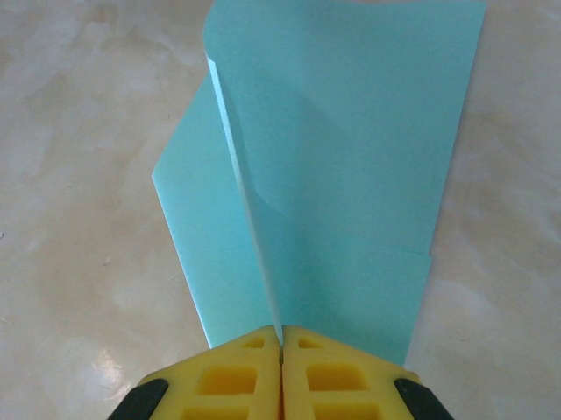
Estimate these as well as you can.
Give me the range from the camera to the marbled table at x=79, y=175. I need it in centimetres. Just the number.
13.2
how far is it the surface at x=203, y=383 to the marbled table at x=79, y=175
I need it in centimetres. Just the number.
10.2
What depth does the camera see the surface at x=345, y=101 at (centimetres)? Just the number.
12.2
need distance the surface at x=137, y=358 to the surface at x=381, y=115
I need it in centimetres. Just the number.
11.2
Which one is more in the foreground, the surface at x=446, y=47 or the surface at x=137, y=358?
surface at x=137, y=358
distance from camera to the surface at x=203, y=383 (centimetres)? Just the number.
6.7
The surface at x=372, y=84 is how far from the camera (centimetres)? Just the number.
12.3
